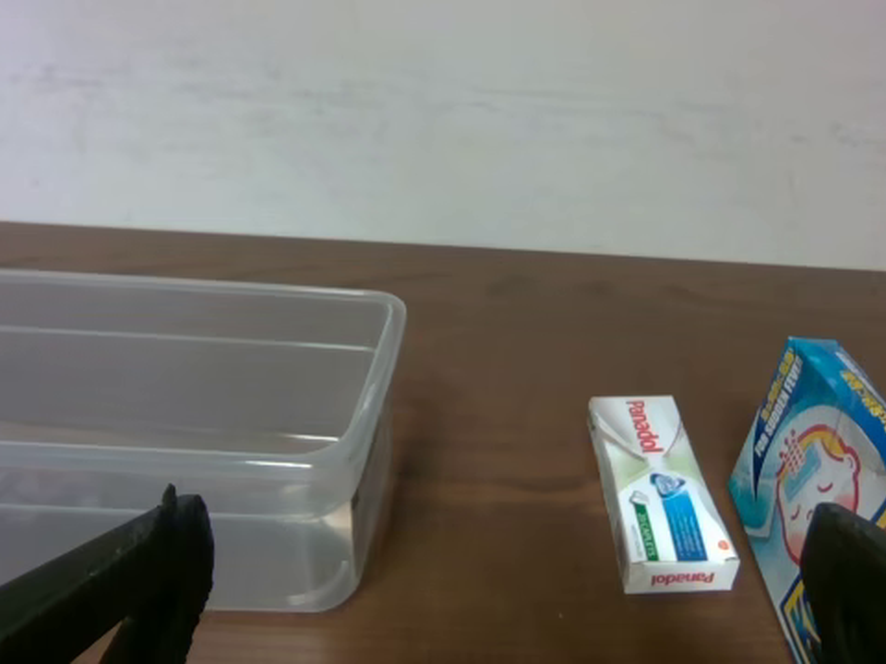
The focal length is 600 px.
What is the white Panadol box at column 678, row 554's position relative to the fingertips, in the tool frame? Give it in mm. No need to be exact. right 77mm; down 134mm; forward 133mm
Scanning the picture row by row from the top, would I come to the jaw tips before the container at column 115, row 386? no
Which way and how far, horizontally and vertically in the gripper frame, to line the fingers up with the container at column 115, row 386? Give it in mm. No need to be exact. left 224mm; down 99mm
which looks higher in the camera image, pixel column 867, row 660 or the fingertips the fingertips
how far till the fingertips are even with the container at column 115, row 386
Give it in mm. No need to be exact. 221mm
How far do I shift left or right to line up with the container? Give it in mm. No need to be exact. left 224mm
